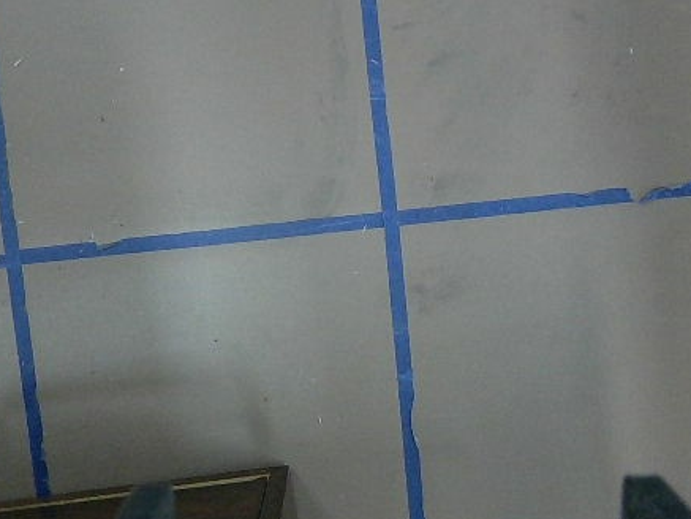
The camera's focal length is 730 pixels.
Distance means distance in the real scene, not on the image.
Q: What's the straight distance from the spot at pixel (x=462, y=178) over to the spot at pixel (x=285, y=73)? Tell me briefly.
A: roughly 13.1 centimetres
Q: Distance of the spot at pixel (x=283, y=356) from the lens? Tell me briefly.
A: Roughly 48.2 centimetres.
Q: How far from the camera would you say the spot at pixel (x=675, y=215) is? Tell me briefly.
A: 47.3 centimetres.
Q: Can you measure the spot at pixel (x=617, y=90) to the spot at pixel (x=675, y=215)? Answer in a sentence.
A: It comes to 8.9 centimetres.
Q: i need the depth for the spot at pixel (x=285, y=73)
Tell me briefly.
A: Roughly 46.1 centimetres.
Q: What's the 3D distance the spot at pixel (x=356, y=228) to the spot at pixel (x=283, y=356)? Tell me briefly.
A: Around 9.6 centimetres.
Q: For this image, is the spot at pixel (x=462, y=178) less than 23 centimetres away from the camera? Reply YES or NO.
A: NO
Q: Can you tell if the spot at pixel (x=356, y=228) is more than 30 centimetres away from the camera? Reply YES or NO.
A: YES
